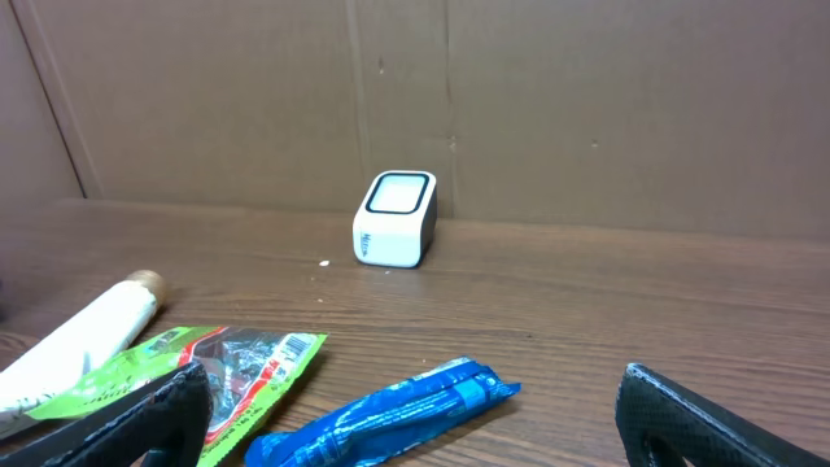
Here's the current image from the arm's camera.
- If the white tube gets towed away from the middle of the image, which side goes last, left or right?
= right
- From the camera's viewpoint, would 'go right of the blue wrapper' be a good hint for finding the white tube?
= no
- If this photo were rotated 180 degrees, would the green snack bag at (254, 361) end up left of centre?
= no
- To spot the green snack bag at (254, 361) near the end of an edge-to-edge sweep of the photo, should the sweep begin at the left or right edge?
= right
